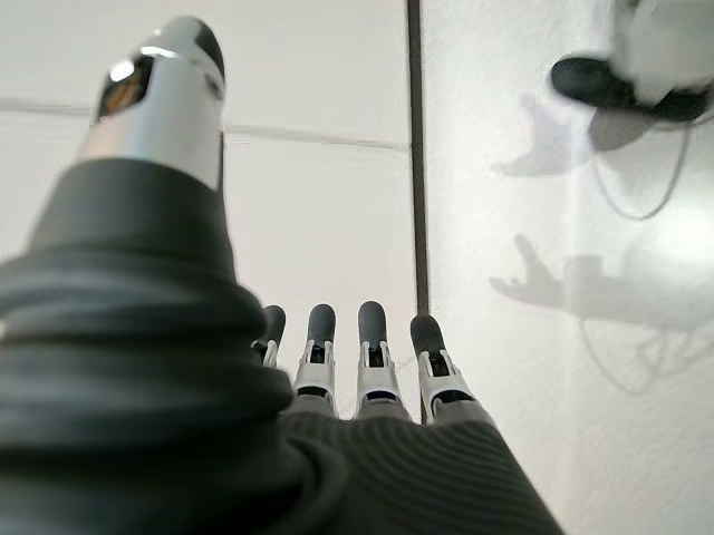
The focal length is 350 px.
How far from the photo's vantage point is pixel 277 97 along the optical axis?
0.39 meters

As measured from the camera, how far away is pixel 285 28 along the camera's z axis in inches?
15.75

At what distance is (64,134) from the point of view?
263 mm

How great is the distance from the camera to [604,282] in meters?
0.52

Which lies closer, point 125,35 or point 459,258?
point 125,35

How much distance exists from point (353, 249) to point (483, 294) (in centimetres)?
27.1

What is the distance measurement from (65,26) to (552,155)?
0.61 m

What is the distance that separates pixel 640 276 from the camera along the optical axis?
0.49m

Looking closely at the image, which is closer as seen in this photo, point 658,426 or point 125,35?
point 125,35

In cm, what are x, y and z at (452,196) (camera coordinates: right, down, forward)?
(21.7, -9.2, 62.5)

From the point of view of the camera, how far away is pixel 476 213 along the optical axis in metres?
0.60

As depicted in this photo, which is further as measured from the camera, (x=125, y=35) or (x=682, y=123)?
(x=682, y=123)

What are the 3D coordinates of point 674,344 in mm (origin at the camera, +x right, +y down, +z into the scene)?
(456, 129, 471)

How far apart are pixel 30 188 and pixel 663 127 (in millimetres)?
696

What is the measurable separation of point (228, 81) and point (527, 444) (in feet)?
2.24

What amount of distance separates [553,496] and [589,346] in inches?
9.95

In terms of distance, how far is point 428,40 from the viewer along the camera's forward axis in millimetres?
627

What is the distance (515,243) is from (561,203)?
0.09 meters

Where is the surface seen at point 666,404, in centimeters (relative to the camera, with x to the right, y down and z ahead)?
(45.1, 21.1, 47.6)

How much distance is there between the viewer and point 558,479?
1.827 ft

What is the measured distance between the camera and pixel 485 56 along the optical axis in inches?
22.77
